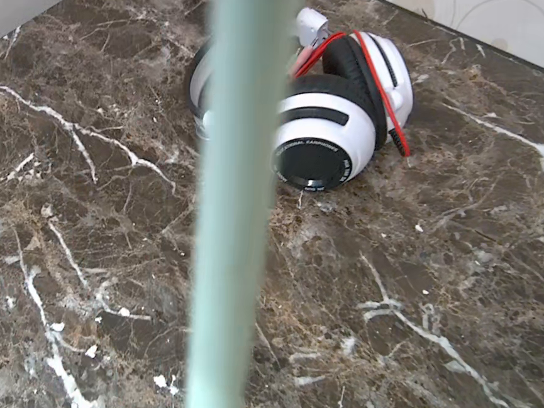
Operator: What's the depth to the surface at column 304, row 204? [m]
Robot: 0.409 m
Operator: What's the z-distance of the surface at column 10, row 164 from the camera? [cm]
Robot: 42.3 cm
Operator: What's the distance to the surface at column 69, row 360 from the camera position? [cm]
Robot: 31.8 cm
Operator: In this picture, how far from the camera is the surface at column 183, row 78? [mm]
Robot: 499 mm
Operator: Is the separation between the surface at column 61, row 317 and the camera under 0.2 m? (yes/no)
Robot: No
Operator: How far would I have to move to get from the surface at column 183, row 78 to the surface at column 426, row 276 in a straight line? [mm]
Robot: 327 mm
